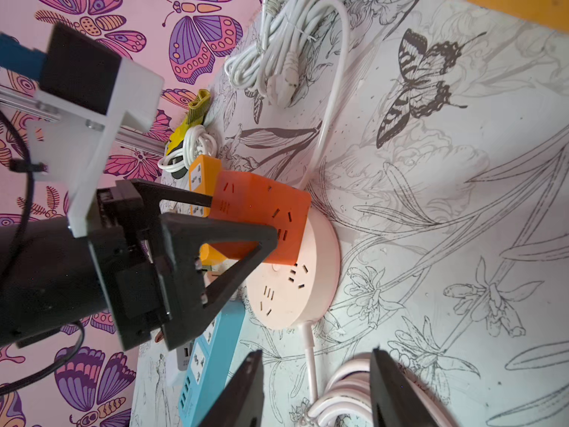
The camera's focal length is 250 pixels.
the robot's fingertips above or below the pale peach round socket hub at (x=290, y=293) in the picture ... below
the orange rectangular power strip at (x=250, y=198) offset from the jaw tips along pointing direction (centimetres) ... 10.3
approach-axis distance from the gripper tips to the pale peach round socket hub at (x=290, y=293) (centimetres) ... 10.4
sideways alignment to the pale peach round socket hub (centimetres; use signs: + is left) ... 2.3
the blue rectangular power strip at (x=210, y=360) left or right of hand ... left
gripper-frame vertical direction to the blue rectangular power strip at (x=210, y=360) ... down
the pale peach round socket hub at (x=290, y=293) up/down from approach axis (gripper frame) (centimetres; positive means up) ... -5.7
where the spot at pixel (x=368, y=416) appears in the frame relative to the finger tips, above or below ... below
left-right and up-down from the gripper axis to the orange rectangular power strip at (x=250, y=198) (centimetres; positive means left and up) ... (4.7, 2.2)
